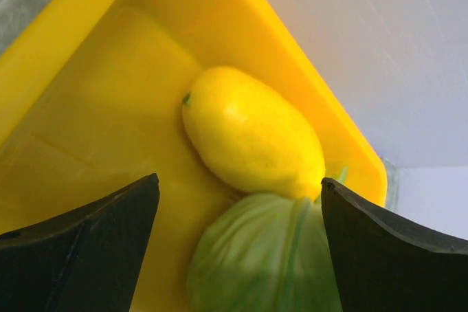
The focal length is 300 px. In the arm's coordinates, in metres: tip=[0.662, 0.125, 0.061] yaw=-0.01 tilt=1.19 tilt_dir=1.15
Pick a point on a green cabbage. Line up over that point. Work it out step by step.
Green cabbage: pixel (262, 257)
Going straight down, the gripper lands at: (189, 184)
Error right in the picture: about 0.010 m
Error up in the picture: about -0.037 m
Picture right, in the arm's axes = (cos(yaw), sin(yaw)) = (cos(-0.01), sin(-0.01)) = (1.000, -0.010)
Picture up, in the arm's axes = (-sin(yaw), cos(yaw)) = (0.010, 1.000)
Move = error right * picture right + error up * picture up = 0.010 * (1.000, -0.010) + (-0.037) * (0.010, 1.000) = (0.010, -0.037) m
Goal = tip + move = (0.662, 0.125) + (0.010, -0.037) = (0.672, 0.088) m
Distance to move = sqrt(0.010^2 + (-0.037)^2) = 0.038 m
Already lined up (within 0.02 m)? 0.038 >= 0.02, so no
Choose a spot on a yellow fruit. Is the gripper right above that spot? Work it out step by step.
Yellow fruit: pixel (251, 137)
Going straight down, the gripper lands at: (189, 184)
Error right in the picture: about 0.014 m
Error up in the picture: about 0.025 m
Picture right, in the arm's axes = (cos(yaw), sin(yaw)) = (cos(-0.01), sin(-0.01)) = (1.000, -0.010)
Picture up, in the arm's axes = (-sin(yaw), cos(yaw)) = (0.010, 1.000)
Move = error right * picture right + error up * picture up = 0.014 * (1.000, -0.010) + 0.025 * (0.010, 1.000) = (0.014, 0.025) m
Goal = tip + move = (0.662, 0.125) + (0.014, 0.025) = (0.676, 0.150) m
Distance to move = sqrt(0.014^2 + 0.025^2) = 0.029 m
Lined up (within 0.02 m)? 0.029 >= 0.02, so no
